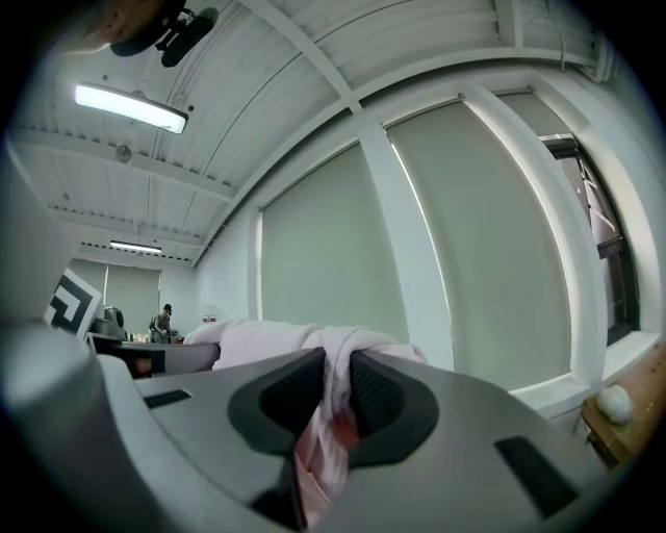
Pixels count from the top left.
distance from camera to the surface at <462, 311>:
0.702 m
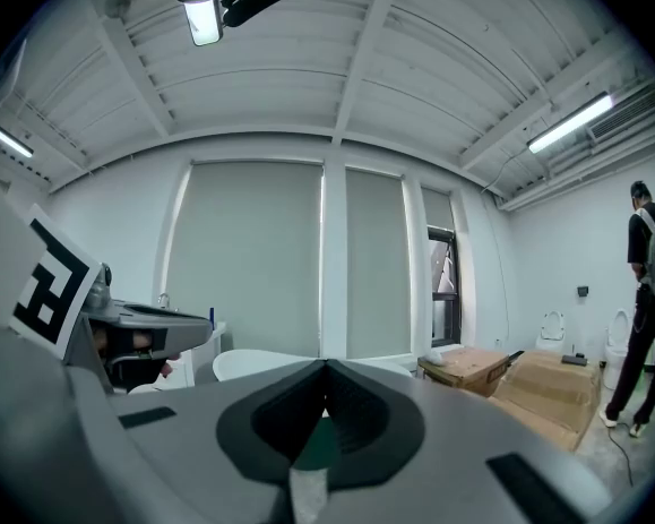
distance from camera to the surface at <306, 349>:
1.441 m
